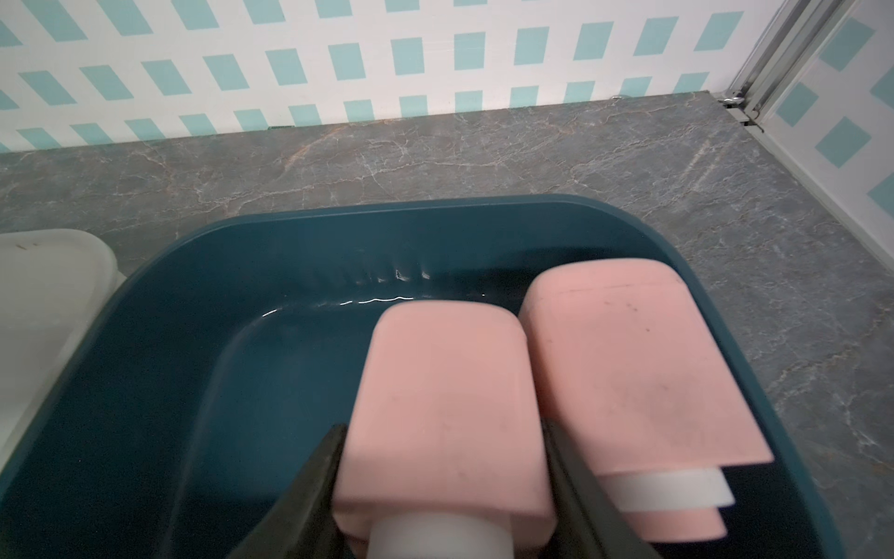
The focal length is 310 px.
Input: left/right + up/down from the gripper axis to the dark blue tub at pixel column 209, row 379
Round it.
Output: left by 13cm, down by 4cm
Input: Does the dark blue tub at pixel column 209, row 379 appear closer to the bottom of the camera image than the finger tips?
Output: no
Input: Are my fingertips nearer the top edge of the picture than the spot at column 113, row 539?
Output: yes
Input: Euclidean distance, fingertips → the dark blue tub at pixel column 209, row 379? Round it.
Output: roughly 15cm
